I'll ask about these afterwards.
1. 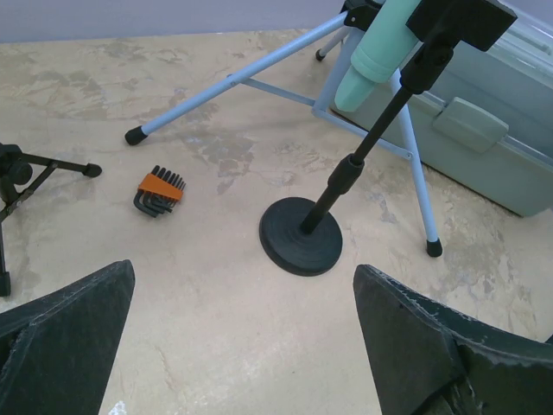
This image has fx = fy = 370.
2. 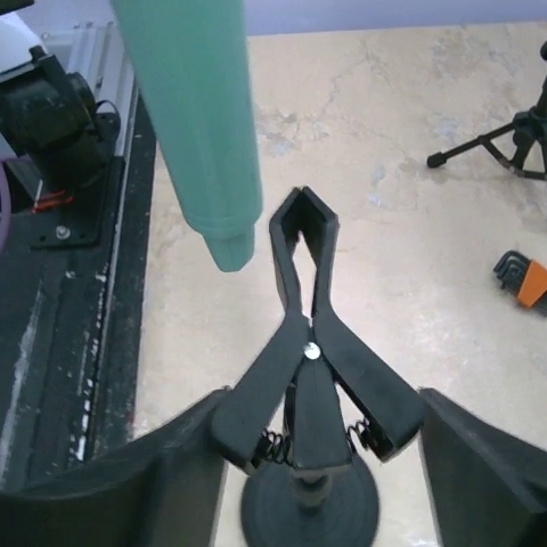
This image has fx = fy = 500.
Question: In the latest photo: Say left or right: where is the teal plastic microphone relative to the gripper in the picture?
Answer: left

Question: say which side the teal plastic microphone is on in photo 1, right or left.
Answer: right

